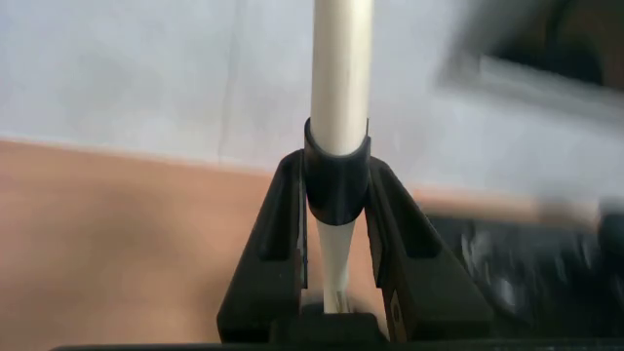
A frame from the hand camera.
For this image, is pixel (482, 187) less than 32 inches away from the camera? Return a boolean. Answer: false
Could you check which is nearer to the camera, pixel (91, 138) or pixel (97, 46)? Answer: pixel (97, 46)
does pixel (524, 236) exceed 22 inches in distance from the camera
Return a boolean. Answer: true
What's the length of the vector from pixel (524, 236) to pixel (54, 29) (inches)? Answer: 49.9 inches
How far back from the lens is pixel (54, 29) (inches)? Answer: 21.3 inches
